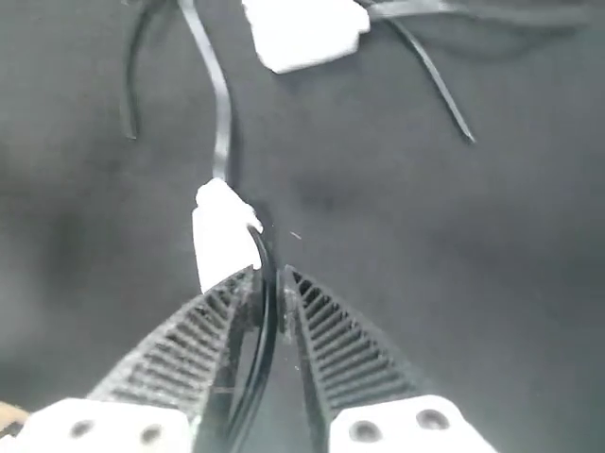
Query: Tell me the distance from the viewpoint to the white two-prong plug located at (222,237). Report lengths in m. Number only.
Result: 0.229
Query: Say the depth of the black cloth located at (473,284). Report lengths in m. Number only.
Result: 0.236
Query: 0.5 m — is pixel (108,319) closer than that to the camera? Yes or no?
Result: yes
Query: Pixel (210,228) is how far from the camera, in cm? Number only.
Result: 23.9
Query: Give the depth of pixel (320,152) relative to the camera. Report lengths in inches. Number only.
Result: 9.6
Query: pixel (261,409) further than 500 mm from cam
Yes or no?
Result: no
